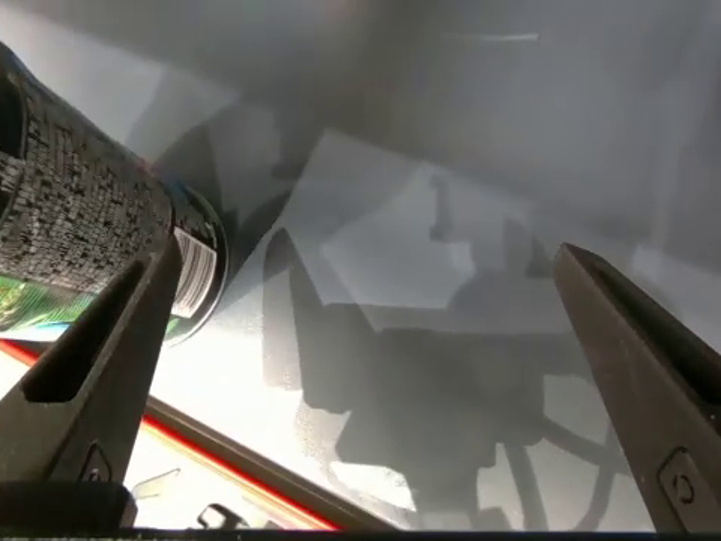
<question>How far is pixel [580, 36] from pixel [328, 344]? I need it in inches.</question>
<answer>6.2 inches</answer>
<question>camera to pixel [580, 36] distance pls
I need it in inches.</question>
<answer>7.8 inches</answer>
<question>the depth at pixel [648, 176]? I need it in inches.</question>
<answer>7.3 inches</answer>
<question>is the camera less than 6 inches away from pixel [268, 253]
Yes or no?</question>
<answer>No</answer>
<question>I'd like the distance from the camera to pixel [455, 505]. I need it in inches.</question>
<answer>6.5 inches</answer>
<question>Which of pixel [42, 310] and pixel [328, 344] is at the greater distance from the camera?</question>
<answer>Pixel [328, 344]</answer>
<question>Judging from the image, how far is pixel [42, 310] from pixel [455, 505]? I need it in inches.</question>
<answer>5.5 inches</answer>
